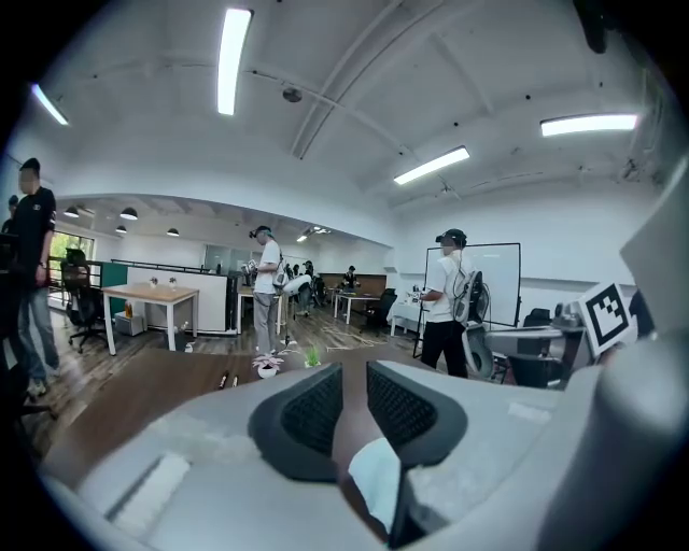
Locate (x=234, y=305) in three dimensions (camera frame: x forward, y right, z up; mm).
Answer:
(2262, -1857, -392)

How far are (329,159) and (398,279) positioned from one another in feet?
9.742

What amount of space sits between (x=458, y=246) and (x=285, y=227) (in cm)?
481.5

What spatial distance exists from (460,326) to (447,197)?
277.3 cm

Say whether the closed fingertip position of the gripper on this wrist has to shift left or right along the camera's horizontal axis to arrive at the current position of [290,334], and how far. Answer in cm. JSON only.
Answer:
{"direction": "left", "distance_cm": 110.8}

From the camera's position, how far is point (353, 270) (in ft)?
15.752

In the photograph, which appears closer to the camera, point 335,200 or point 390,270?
point 335,200

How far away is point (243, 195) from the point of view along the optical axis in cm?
214.9

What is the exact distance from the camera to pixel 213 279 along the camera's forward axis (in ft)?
6.628

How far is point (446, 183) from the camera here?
2.253 meters

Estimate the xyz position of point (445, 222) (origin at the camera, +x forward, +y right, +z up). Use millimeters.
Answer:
(2897, 1905, 1178)

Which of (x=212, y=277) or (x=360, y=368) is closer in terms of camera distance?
(x=360, y=368)

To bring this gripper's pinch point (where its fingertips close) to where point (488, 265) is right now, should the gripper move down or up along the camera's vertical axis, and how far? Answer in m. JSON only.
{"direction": "up", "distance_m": 0.261}

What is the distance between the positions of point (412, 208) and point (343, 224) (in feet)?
5.768

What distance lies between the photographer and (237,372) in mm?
457

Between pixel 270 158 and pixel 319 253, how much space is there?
3405 millimetres

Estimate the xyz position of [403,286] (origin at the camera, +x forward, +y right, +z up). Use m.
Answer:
(3.645, 1.219, -0.143)

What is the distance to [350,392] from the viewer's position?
47.1 centimetres

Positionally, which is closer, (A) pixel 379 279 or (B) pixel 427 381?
(B) pixel 427 381

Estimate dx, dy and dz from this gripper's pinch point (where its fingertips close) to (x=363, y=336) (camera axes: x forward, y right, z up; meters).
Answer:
(3.067, 0.254, -1.074)

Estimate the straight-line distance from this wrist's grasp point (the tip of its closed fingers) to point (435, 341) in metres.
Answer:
1.483

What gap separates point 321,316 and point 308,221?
264.4cm

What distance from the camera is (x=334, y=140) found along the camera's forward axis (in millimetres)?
2169

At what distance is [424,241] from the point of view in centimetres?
327.6

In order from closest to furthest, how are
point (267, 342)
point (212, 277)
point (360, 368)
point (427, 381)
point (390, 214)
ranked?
point (427, 381) → point (360, 368) → point (267, 342) → point (212, 277) → point (390, 214)

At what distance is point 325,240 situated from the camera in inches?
209.69

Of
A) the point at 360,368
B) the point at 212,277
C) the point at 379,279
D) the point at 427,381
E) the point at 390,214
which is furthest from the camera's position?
the point at 379,279
